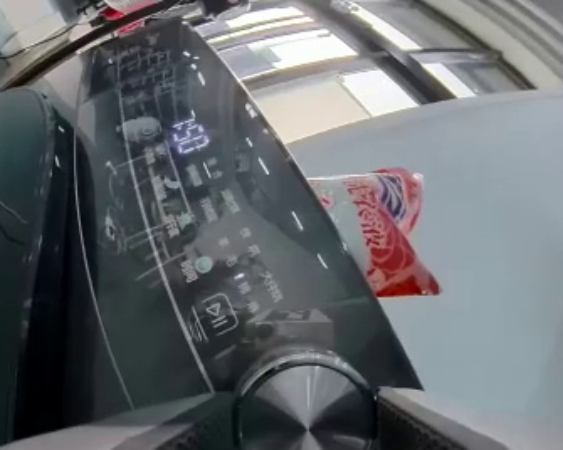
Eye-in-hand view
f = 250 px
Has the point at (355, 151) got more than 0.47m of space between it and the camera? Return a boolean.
True
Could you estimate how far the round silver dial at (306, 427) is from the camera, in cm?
8.3cm
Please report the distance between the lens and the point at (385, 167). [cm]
111.6cm
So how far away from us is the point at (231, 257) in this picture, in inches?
5.0in
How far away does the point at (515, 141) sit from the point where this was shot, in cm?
121.2cm
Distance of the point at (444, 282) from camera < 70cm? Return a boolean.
False
